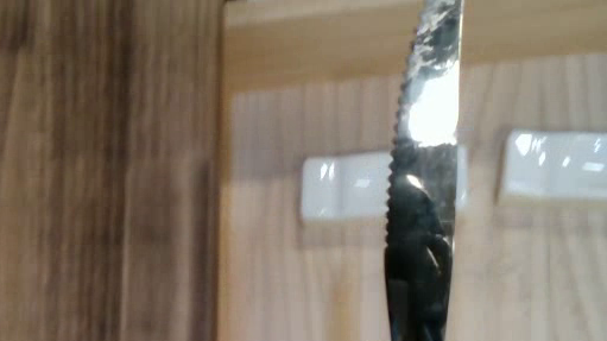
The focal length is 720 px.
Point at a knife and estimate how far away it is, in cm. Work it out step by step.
Position in the image: (424, 151)
Opposite edges: (390, 188), (455, 191)
Apparent span = √((455 − 390)² + (191 − 188)²) = 65 px
Actual span ≈ 1.5 cm
Distance = focal length × actual span / apparent span = 720 × 1.5 / 65 = 16.6 cm
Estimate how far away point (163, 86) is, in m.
0.402
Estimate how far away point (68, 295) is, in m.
0.392
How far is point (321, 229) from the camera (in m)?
0.479
